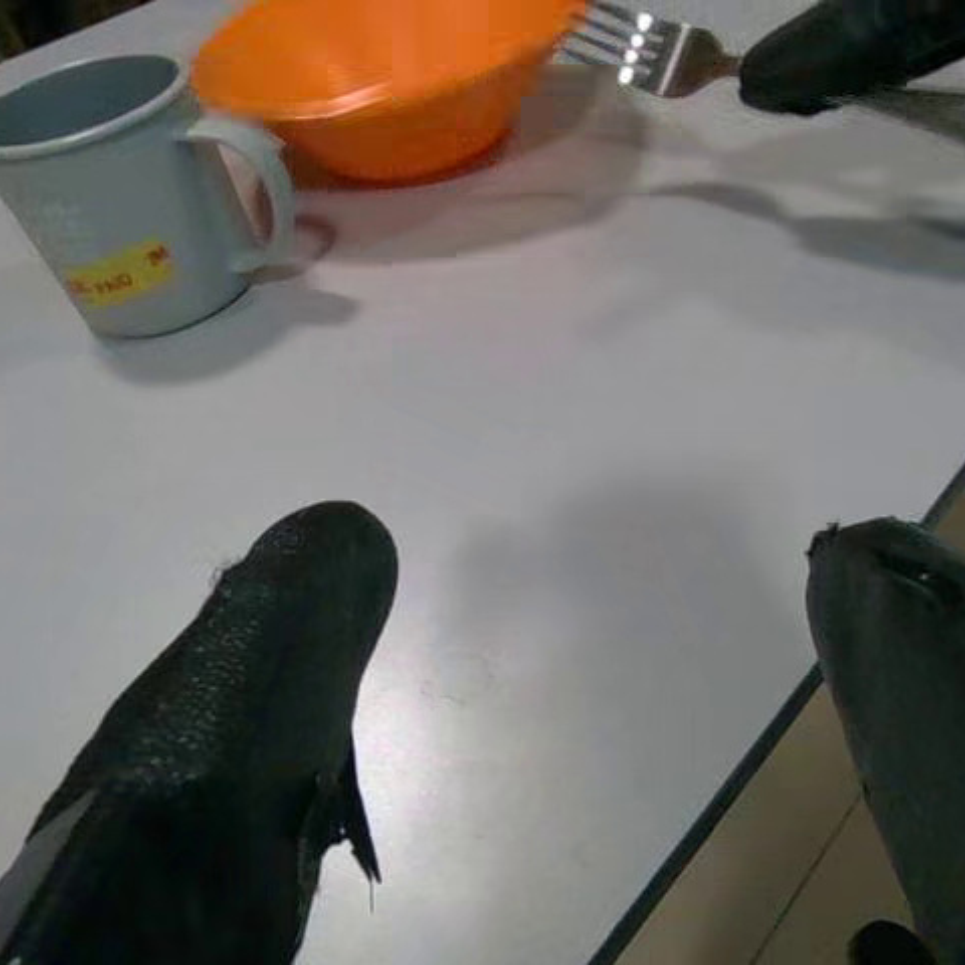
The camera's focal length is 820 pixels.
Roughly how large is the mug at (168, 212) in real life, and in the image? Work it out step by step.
True span ≈ 10.3 cm
Endpoints: (64, 68), (232, 301)
Apparent span = sqrt((232 - 64)^2 + (301 - 68)^2) = 287 px
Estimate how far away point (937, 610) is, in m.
0.075
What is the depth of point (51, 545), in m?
0.243
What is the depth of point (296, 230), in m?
0.343
